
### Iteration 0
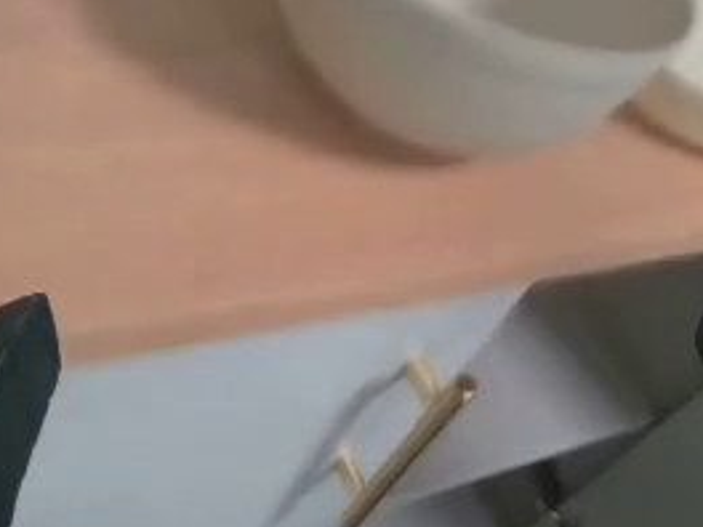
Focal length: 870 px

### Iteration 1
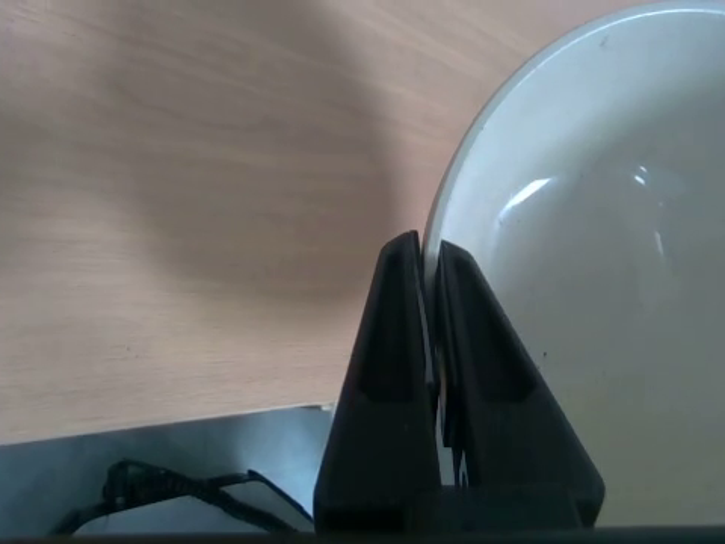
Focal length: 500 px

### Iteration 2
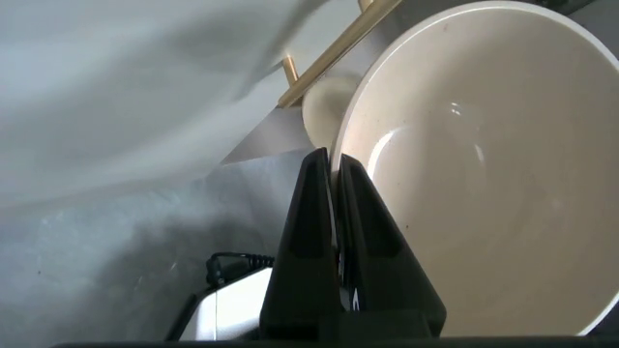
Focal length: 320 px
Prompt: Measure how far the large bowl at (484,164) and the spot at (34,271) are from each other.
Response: approx. 74.7 cm

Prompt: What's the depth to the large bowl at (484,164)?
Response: approx. 16.2 cm

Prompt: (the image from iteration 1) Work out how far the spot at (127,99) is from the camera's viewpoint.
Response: approx. 16.3 cm

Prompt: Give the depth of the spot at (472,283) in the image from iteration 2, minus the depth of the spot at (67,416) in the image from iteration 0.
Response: -10.9 cm

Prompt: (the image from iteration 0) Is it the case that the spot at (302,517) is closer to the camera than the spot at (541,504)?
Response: yes

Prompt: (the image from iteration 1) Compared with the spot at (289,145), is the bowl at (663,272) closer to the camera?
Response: yes

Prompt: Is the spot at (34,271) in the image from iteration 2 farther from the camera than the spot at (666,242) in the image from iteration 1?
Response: yes

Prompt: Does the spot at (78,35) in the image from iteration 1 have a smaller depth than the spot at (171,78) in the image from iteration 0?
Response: yes

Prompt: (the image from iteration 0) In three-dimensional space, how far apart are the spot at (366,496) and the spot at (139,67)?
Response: approx. 24.2 cm

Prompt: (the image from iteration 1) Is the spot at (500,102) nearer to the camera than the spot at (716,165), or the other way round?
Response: the spot at (500,102)

